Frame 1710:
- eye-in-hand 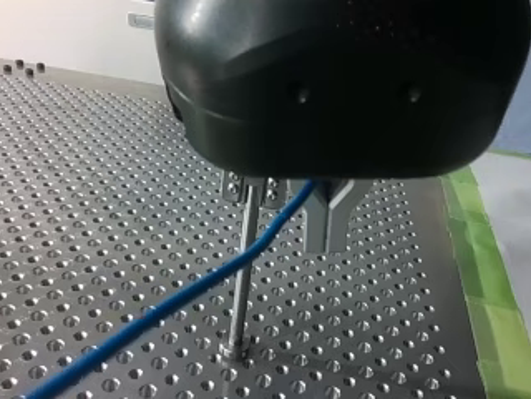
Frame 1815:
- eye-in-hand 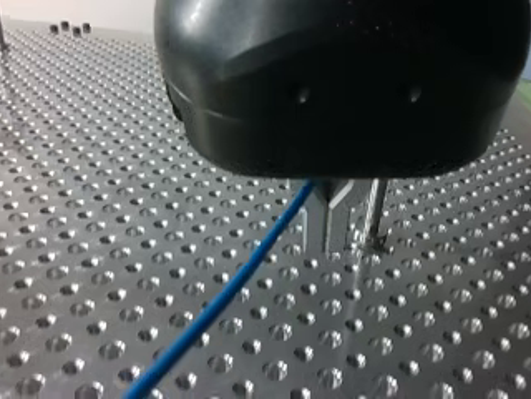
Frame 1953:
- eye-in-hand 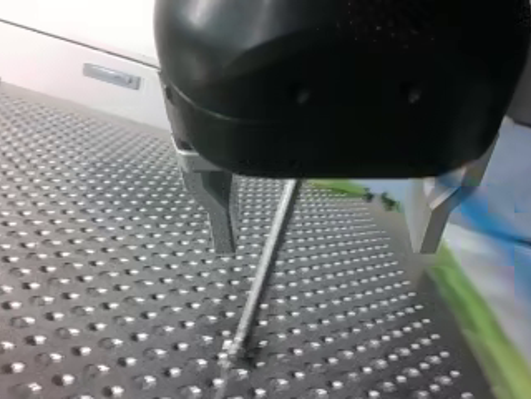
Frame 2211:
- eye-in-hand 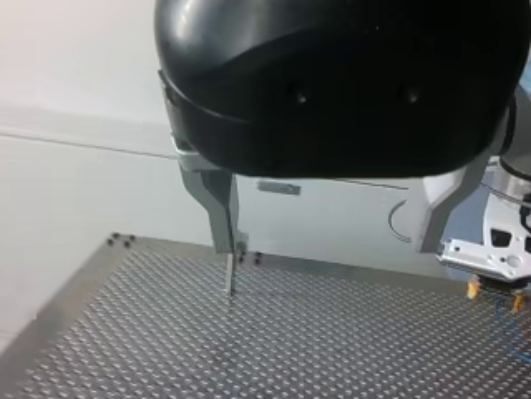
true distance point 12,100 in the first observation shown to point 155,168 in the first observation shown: 8.9 inches
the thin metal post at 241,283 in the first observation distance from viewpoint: 10.9 inches
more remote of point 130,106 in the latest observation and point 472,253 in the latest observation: point 130,106 in the latest observation
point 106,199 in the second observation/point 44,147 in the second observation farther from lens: point 44,147 in the second observation
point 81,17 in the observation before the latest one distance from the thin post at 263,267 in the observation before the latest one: 50.2 inches
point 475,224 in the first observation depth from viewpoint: 18.8 inches
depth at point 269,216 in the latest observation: 55.7 inches
